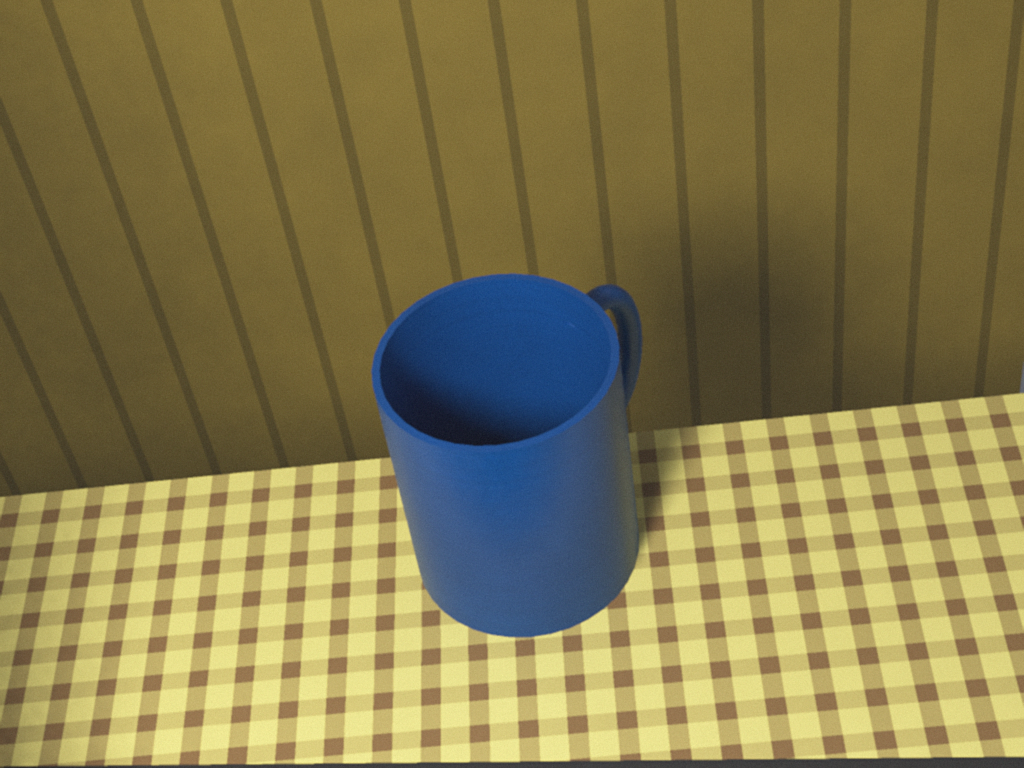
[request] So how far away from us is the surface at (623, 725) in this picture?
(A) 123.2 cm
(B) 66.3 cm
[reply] (B)
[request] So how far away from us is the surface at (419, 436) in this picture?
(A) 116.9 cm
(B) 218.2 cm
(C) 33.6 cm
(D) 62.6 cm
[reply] (D)
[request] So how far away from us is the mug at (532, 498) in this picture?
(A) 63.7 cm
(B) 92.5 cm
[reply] (A)
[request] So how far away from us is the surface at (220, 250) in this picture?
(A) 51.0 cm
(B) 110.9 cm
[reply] (B)
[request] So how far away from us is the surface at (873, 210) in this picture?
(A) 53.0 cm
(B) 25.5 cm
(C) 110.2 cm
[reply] (C)
